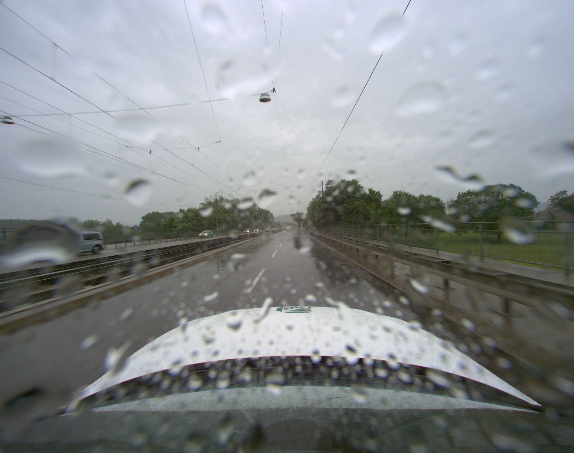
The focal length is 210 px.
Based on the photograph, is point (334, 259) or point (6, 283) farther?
point (334, 259)

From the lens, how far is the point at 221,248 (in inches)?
582

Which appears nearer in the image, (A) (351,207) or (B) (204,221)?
(A) (351,207)

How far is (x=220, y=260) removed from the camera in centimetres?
1027

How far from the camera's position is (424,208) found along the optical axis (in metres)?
58.2

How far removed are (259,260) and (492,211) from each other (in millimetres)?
66148

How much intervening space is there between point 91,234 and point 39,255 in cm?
278

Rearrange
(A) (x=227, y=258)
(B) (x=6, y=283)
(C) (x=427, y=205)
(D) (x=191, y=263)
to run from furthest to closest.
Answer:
1. (C) (x=427, y=205)
2. (A) (x=227, y=258)
3. (D) (x=191, y=263)
4. (B) (x=6, y=283)

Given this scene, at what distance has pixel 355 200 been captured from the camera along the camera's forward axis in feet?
130

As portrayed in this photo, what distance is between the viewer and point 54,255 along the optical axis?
554 inches

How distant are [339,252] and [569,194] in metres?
102

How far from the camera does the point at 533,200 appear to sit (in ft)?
159

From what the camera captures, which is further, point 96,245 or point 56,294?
point 96,245

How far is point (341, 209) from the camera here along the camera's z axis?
39908 mm

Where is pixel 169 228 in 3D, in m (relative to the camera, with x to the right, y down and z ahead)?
(-34.93, 0.99, 61.60)

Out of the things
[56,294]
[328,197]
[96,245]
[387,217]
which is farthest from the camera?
[328,197]

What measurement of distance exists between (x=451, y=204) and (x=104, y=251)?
239 feet

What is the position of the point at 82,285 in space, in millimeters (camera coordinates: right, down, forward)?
(-5429, 1551, 5582)

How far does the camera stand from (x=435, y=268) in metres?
4.57

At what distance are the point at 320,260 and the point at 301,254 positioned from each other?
2387 millimetres

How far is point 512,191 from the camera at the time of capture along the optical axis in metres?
51.4

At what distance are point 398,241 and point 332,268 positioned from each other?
816 centimetres

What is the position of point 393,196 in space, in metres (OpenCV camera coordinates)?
(31.57, -8.61, 65.88)
